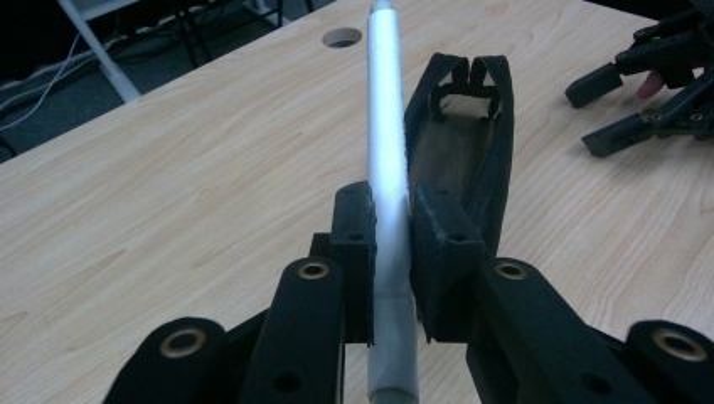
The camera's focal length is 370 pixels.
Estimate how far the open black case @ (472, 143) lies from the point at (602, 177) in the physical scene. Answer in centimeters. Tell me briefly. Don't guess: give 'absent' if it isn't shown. 10.1 cm
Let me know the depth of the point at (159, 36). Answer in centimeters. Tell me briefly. Close to 179.4 cm.
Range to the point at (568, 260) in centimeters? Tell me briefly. Looks like 24.1 cm.
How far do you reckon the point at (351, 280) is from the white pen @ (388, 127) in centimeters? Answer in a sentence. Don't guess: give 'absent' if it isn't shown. I get 5.6 cm.
